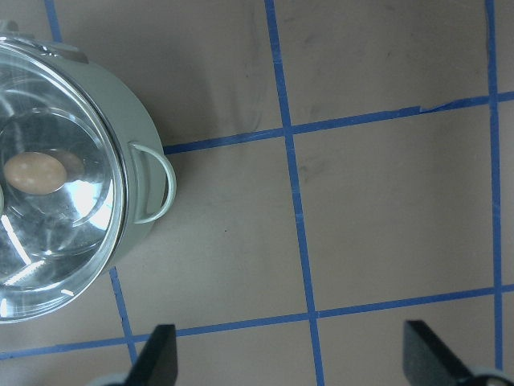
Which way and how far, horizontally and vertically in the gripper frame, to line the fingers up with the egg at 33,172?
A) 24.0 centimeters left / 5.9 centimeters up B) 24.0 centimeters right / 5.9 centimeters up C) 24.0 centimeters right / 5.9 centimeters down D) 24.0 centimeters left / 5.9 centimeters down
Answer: A)
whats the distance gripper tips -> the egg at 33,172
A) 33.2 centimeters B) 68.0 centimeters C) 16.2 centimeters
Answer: A)
